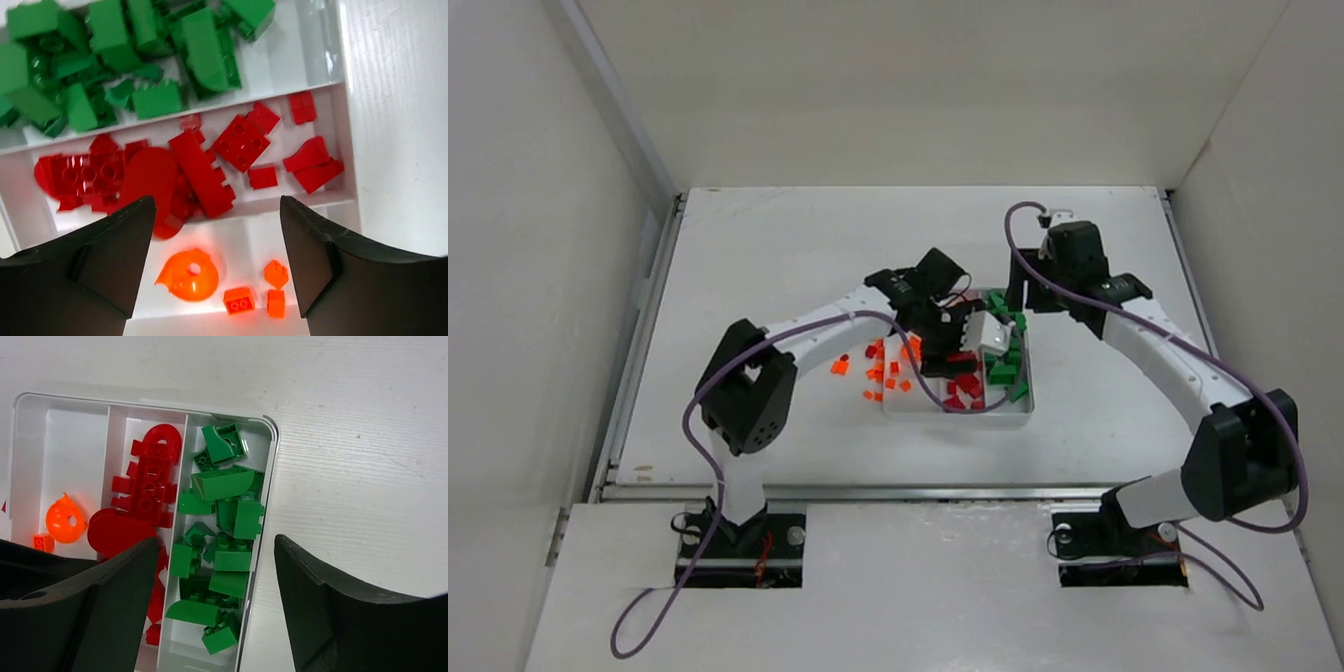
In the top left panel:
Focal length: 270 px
> Which way is the tray at x=348, y=140 from the gripper, left or right?
A. left
B. right
B
> How far forward of the tool tip is the tray at x=348, y=140, along the tool axis?
A. 22mm
B. 99mm
C. 47mm
C
